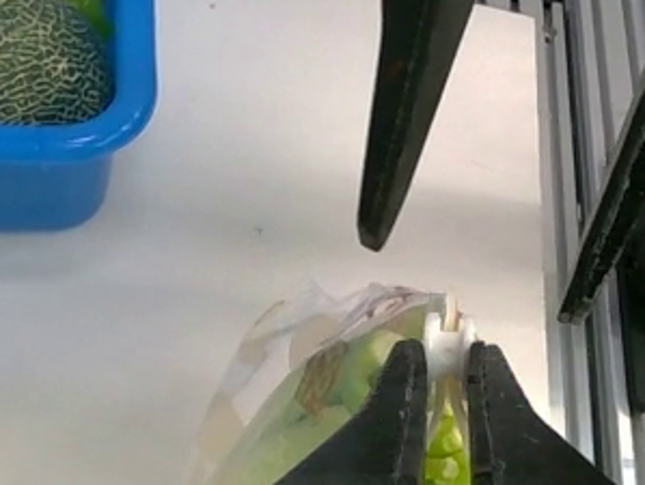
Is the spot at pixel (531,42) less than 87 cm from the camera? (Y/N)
Y
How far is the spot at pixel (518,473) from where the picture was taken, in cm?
8.5 cm
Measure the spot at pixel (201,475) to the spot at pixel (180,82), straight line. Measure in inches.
10.4 in
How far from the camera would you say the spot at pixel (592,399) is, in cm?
50.5 cm
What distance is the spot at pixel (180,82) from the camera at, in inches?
22.8 in
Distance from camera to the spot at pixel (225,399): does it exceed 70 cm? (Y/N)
N
